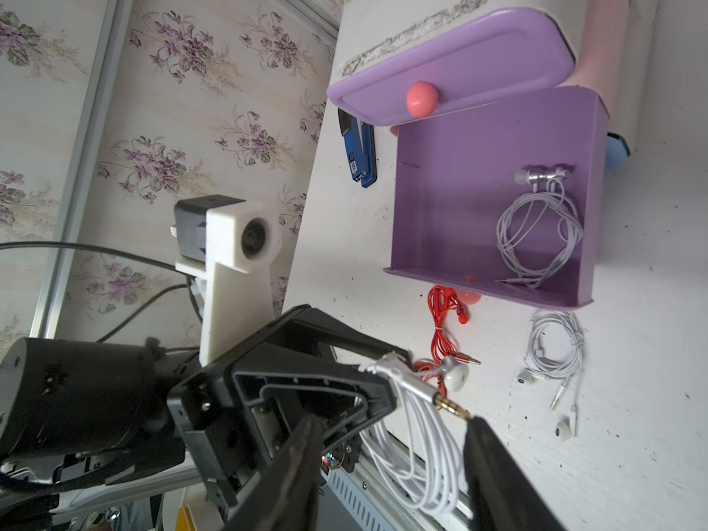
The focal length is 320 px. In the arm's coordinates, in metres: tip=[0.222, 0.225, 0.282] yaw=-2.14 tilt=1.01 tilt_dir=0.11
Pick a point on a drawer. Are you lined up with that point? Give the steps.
Drawer: at (445, 205)
Going straight down, the gripper lands at: (609, 375)
Gap right in the image ≈ -0.115 m
Gap up in the image ≈ 0.164 m
Image right, in the arm's axes = (cos(yaw), sin(yaw)) = (cos(-2.14), sin(-2.14)) = (-0.539, -0.842)
Image up, in the arm's axes = (-sin(yaw), cos(yaw)) = (0.842, -0.539)
Move = gap right × image right + gap up × image up = -0.115 × (-0.539, -0.842) + 0.164 × (0.842, -0.539) = (0.200, 0.008) m
Goal = tip + move = (0.222, 0.225) + (0.200, 0.008) = (0.422, 0.233) m
Distance to move = √(0.200² + 0.008²) = 0.200 m
Lined up (within 0.02 m)? 0.200 ≥ 0.02, so no
